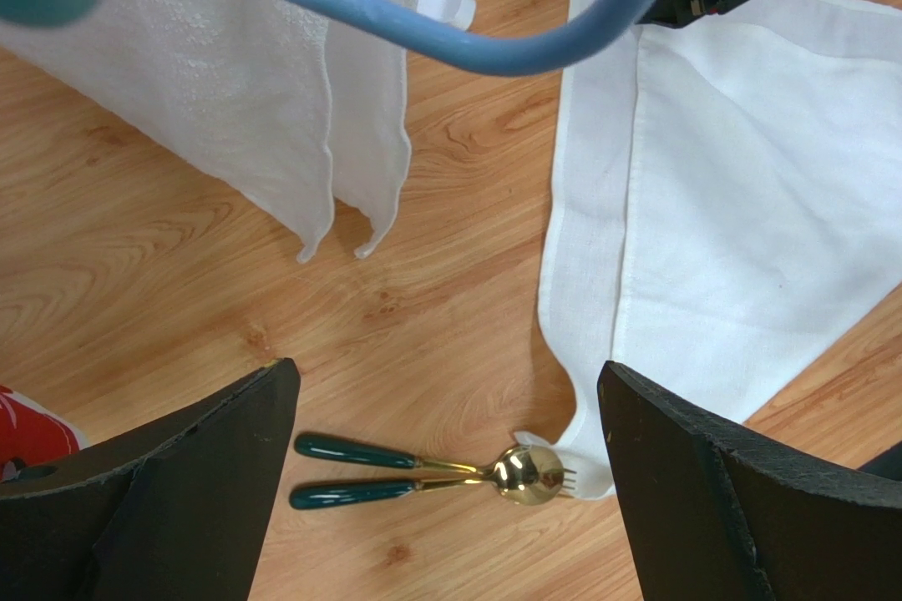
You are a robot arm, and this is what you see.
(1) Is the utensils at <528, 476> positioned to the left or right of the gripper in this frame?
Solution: Right.
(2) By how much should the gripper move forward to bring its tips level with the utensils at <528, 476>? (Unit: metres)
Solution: Roughly 0.073 m.
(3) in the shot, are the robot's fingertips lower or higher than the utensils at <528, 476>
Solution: Higher.
